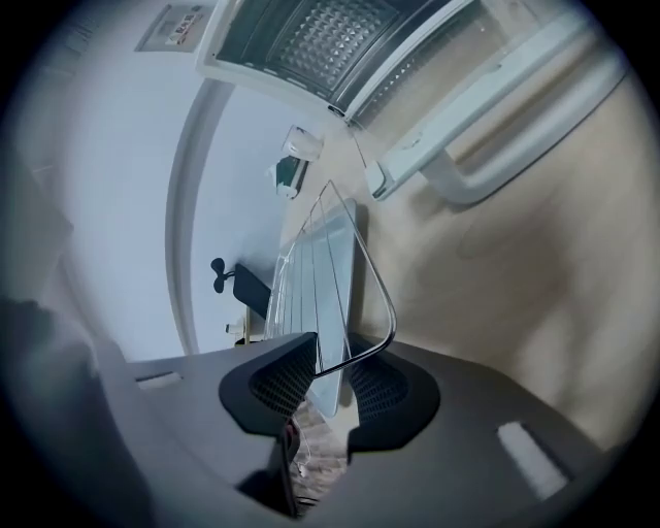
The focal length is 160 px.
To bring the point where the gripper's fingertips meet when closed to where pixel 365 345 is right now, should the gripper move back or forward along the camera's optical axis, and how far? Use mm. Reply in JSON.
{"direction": "back", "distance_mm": 21}

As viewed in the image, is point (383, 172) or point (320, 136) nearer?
point (383, 172)

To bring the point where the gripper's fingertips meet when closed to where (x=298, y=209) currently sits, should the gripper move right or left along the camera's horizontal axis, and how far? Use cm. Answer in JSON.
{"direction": "left", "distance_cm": 8.2}

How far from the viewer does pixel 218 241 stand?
108.1 centimetres

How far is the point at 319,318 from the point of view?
188mm

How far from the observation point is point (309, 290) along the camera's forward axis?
22.6 cm

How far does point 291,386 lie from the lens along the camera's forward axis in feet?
0.258

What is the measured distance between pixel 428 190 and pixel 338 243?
11.0 centimetres

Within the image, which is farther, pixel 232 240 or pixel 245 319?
pixel 245 319

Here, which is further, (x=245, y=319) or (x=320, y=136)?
(x=245, y=319)

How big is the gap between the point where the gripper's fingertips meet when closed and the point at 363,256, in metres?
0.079

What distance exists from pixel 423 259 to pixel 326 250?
0.132m

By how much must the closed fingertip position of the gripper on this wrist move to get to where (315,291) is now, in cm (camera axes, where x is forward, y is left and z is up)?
(9.2, 1.5, 1.2)

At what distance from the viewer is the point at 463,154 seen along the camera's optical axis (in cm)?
7.2

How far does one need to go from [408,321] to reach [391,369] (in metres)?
0.042

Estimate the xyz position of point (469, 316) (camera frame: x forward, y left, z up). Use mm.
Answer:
(65, -73, -30)

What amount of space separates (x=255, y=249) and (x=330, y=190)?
117.4cm

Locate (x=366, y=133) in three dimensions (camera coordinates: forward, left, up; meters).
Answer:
(0.187, -0.050, 0.183)

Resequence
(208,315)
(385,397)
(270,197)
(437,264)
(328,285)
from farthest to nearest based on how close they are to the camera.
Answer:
(208,315) > (270,197) > (328,285) > (437,264) > (385,397)

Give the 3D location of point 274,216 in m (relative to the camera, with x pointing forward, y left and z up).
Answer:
(1.160, 0.447, 0.344)

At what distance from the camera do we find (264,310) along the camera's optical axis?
1161 millimetres

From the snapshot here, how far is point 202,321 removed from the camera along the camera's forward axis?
1.367 metres

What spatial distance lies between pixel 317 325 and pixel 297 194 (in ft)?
1.298

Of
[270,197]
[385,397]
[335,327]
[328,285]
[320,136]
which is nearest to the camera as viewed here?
[385,397]

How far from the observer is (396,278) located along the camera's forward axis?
112mm

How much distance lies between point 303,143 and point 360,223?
30.7cm

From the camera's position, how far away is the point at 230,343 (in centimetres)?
168.3
